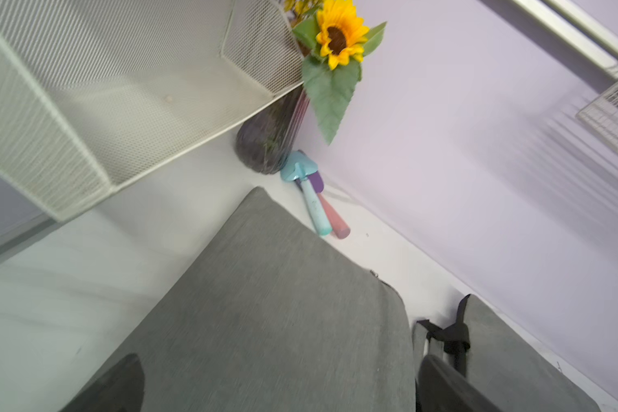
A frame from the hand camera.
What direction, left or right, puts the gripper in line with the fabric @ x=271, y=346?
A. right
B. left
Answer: B
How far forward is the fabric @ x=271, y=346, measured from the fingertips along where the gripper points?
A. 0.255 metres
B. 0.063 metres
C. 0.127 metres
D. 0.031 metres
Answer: C
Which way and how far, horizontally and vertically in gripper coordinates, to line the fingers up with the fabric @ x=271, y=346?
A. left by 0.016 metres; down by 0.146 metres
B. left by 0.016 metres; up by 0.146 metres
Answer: A
